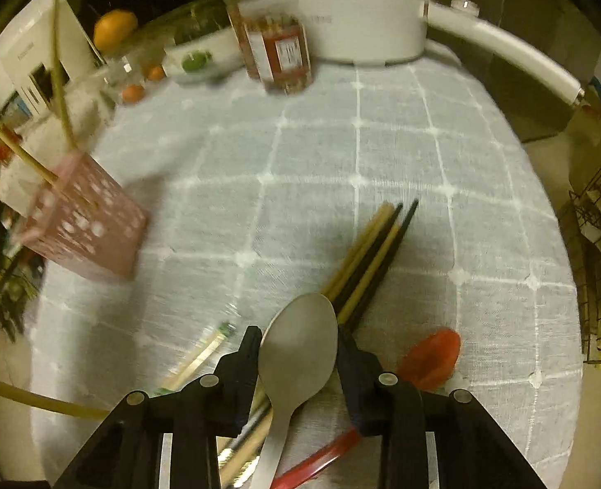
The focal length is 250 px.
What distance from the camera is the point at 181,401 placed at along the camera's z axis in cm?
5.7

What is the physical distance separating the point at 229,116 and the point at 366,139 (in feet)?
0.491

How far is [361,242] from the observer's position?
0.161 m

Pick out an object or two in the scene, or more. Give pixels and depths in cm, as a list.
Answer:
- metal spoon [299,341]: 10.6 cm

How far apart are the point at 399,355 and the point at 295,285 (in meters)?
0.077

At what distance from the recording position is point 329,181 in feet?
0.618

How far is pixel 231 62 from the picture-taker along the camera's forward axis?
272 millimetres

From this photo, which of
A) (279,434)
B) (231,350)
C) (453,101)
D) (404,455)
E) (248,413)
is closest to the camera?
(404,455)

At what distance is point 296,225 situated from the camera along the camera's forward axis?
176 mm

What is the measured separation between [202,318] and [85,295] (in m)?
0.149

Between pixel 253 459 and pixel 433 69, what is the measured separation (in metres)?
0.444

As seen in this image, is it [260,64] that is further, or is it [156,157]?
[156,157]

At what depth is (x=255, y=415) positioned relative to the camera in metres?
0.122

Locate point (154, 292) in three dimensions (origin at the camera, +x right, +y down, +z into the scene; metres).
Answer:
(-0.113, 0.035, 0.171)

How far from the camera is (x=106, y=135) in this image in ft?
1.004

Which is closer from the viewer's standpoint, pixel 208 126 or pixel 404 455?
pixel 404 455

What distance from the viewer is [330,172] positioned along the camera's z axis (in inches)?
7.57

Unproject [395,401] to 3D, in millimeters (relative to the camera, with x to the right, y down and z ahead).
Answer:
(28, 45, 59)
